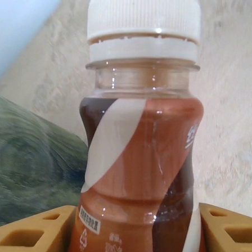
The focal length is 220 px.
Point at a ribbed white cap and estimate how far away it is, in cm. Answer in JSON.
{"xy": [144, 22], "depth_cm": 6.0}
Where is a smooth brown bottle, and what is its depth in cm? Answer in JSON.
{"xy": [143, 169], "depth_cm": 6.1}
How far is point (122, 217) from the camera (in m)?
0.060
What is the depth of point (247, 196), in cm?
24.7
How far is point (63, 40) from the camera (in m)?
0.430
